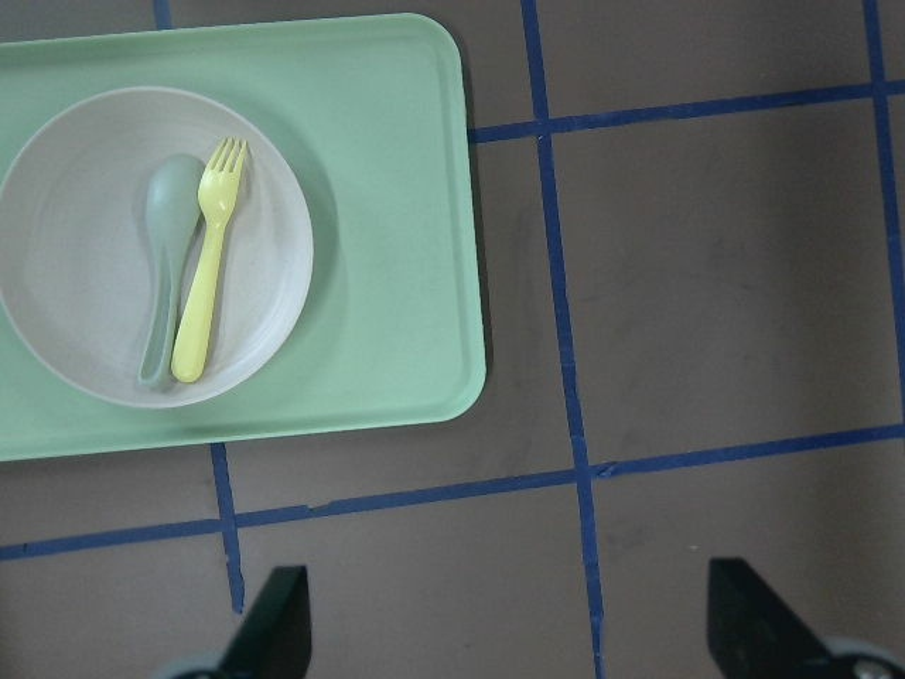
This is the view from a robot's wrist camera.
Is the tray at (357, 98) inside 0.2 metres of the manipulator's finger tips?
no
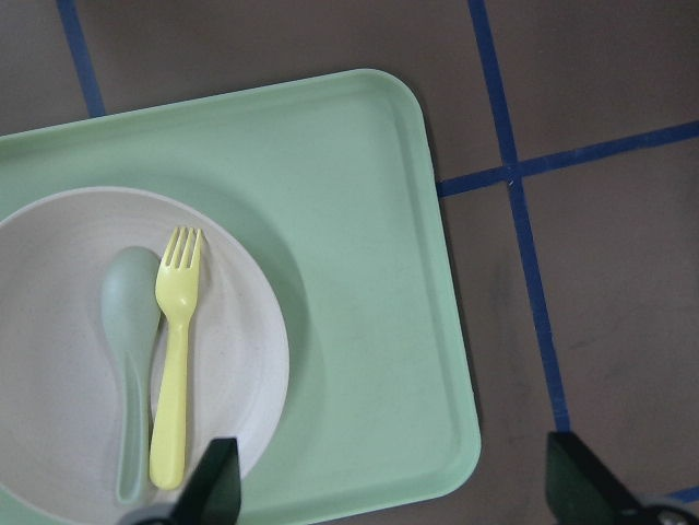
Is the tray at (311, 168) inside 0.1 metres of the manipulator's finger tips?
no
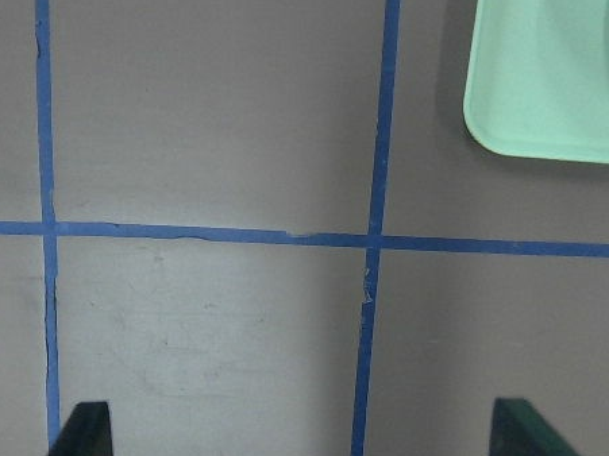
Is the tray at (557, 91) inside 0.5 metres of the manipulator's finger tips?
yes
